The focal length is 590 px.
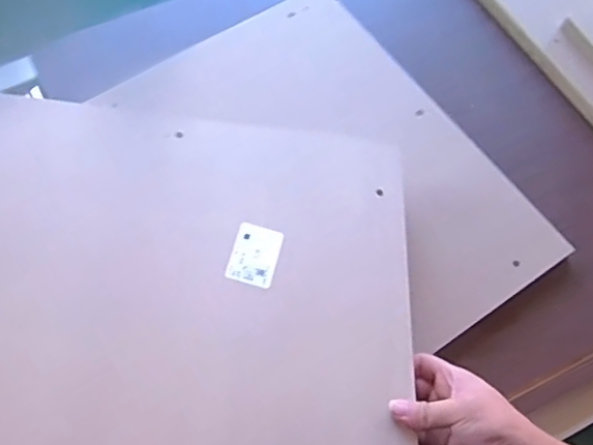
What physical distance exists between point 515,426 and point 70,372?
13.83 inches

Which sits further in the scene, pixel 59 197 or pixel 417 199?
pixel 417 199

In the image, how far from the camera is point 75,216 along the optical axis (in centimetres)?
53.7

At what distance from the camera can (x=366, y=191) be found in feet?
1.980

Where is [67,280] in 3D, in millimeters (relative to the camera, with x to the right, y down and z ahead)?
(-203, 52, 503)

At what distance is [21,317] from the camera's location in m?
0.472

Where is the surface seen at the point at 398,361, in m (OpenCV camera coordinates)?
(0.088, 0.122, 0.512)

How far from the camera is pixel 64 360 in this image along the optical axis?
463 mm

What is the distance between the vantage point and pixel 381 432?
471mm

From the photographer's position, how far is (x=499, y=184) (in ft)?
2.254

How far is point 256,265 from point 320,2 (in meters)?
0.414

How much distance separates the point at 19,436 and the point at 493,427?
358 mm

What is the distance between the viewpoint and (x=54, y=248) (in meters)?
0.512

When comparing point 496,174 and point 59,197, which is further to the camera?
point 496,174

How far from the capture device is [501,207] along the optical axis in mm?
677

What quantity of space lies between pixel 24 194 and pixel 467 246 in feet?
1.526

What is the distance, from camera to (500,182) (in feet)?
2.259

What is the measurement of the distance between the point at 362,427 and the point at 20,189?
371 millimetres

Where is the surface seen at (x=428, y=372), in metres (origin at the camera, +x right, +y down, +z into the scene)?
(0.115, 0.133, 0.517)
